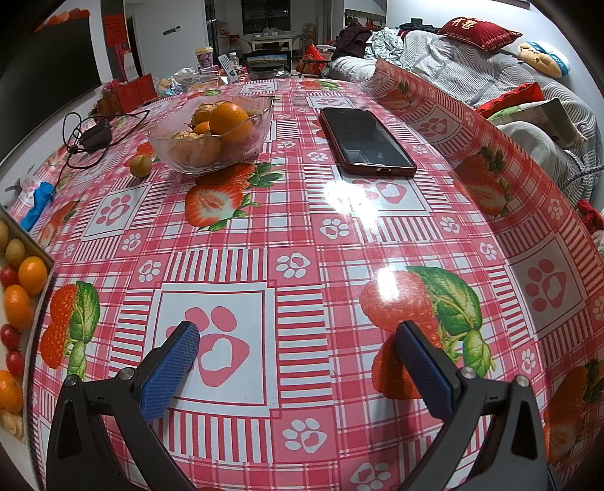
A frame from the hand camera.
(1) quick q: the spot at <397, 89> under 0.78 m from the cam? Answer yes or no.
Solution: Yes.
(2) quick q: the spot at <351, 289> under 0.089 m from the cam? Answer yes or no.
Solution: No.
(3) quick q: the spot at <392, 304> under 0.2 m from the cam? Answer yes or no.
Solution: Yes.
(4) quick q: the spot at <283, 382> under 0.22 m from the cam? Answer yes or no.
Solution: Yes.
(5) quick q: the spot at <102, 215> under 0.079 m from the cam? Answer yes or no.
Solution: No.
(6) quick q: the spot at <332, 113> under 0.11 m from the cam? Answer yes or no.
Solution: No.
